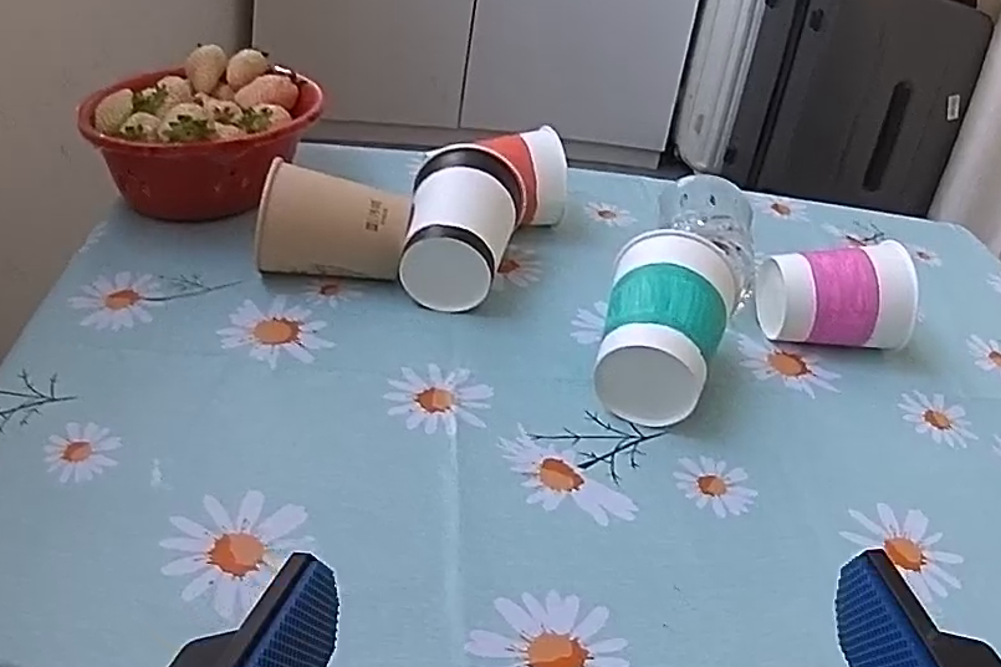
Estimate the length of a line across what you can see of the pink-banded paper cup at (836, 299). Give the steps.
True span ≈ 6.1 cm
Opposite edges: (836, 248), (836, 345)
Span in the image = 345 − 248 = 97 px
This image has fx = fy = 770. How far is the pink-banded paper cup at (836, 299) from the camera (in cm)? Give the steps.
Depth = focal length × true span ÷ span in the image = 770 × 6.1 ÷ 97 = 48.4 cm
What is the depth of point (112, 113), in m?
0.424
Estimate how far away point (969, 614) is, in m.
0.321
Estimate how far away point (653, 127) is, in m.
1.805
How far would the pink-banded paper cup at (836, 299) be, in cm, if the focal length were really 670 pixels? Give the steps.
Depth = focal length × true span ÷ span in the image = 670 × 6.1 ÷ 97 = 42.1 cm
